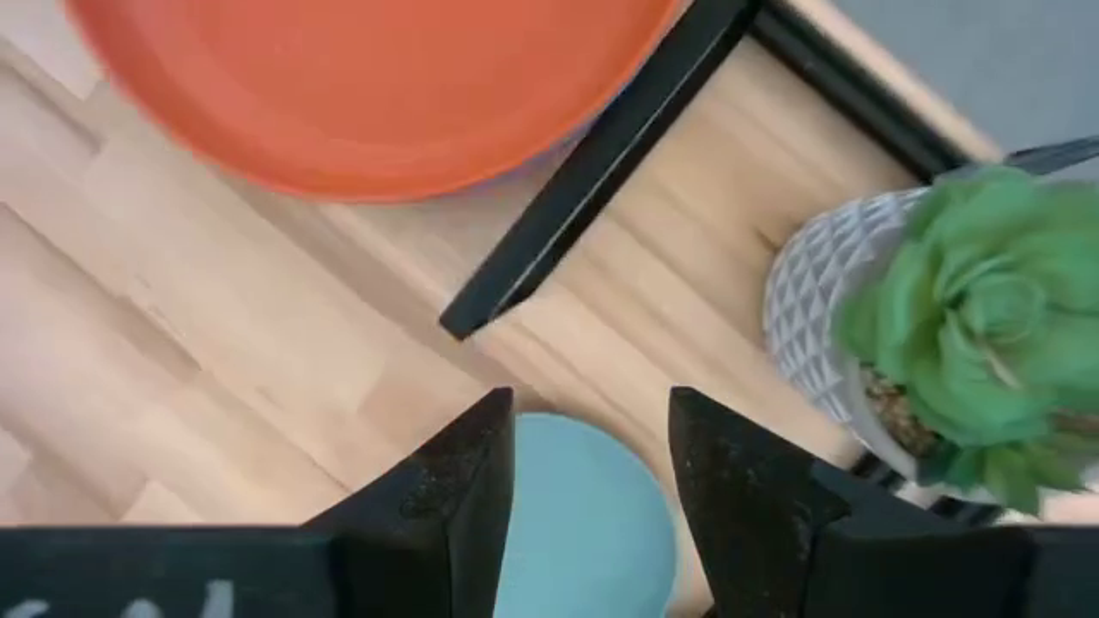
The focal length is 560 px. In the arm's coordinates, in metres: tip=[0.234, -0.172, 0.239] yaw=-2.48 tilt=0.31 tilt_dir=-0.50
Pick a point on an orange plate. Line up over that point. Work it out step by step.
Orange plate: pixel (361, 100)
Going straight down, the gripper lands at: (611, 310)
Gap right in the image ≈ -0.080 m
Gap up in the image ≈ 0.081 m
Image right, in the arm's axes = (cos(yaw), sin(yaw)) = (cos(-2.48), sin(-2.48)) = (-0.789, -0.614)
Image up, in the arm's axes = (-sin(yaw), cos(yaw)) = (0.614, -0.789)
Move = gap right × image right + gap up × image up = -0.080 × (-0.789, -0.614) + 0.081 × (0.614, -0.789) = (0.113, -0.015) m
Goal = tip + move = (0.234, -0.172) + (0.113, -0.015) = (0.347, -0.187) m
Distance to move = √(0.113² + (-0.015)²) = 0.114 m
Lined up before the move (within 0.02 m)? 0.114 ≥ 0.02, so no
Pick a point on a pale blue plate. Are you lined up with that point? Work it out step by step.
Pale blue plate: pixel (589, 551)
Going straight down, the gripper lands at: (611, 310)
Gap right in the image ≈ -0.012 m
Gap up in the image ≈ -0.164 m
Image right, in the arm's axes = (cos(yaw), sin(yaw)) = (cos(-2.48), sin(-2.48)) = (-0.789, -0.614)
Image up, in the arm's axes = (-sin(yaw), cos(yaw)) = (0.614, -0.789)
Move = gap right × image right + gap up × image up = -0.012 × (-0.789, -0.614) + (-0.164) × (0.614, -0.789) = (-0.091, 0.137) m
Goal = tip + move = (0.234, -0.172) + (-0.091, 0.137) = (0.143, -0.035) m
Distance to move = √((-0.091)² + 0.137²) = 0.164 m
Lined up (within 0.02 m)? 0.164 ≥ 0.02, so no
